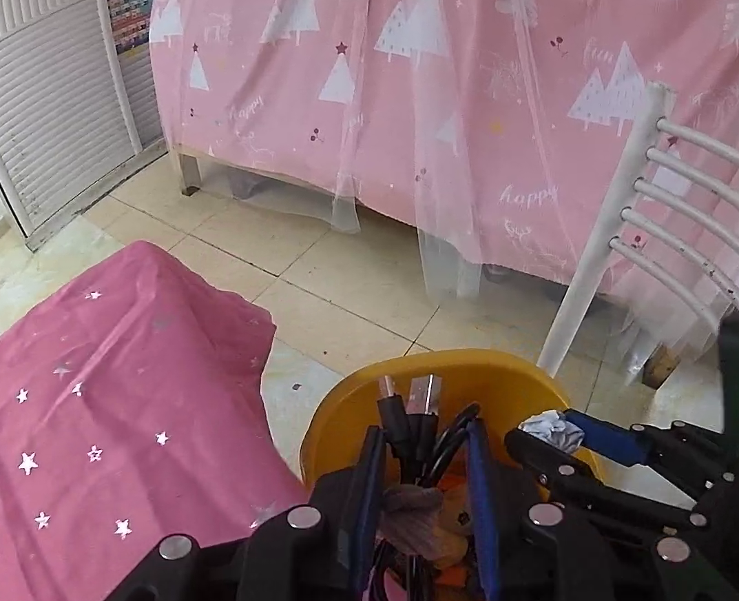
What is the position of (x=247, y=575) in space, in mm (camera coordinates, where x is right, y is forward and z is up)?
(-23, 60, -47)

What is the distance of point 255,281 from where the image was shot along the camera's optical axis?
1.350 metres

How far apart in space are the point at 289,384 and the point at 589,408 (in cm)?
79.6

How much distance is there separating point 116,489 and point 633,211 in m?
0.471

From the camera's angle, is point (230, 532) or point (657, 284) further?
point (657, 284)

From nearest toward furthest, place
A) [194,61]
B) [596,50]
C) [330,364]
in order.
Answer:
1. [596,50]
2. [330,364]
3. [194,61]

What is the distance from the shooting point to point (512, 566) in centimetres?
6.3

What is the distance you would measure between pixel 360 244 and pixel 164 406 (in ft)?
4.168

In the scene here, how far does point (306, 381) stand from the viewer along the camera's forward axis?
1091 mm

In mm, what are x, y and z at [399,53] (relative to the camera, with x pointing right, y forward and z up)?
(55, 937, 624)

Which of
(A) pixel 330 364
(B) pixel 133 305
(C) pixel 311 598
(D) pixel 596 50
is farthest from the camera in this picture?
(A) pixel 330 364

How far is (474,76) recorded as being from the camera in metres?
0.860

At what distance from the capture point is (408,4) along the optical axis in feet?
2.807

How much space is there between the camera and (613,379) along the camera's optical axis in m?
1.029

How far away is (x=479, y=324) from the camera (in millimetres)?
1187

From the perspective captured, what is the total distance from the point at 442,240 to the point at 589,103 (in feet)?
1.694

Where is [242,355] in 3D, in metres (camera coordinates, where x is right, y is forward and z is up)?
(-0.105, 0.337, -0.044)

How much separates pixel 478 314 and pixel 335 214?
518mm

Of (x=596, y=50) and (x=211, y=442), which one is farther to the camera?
(x=596, y=50)

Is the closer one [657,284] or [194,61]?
[657,284]

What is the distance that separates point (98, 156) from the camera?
1.759 meters

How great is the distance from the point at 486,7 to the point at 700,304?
81.1cm

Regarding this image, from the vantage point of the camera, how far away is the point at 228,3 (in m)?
1.049
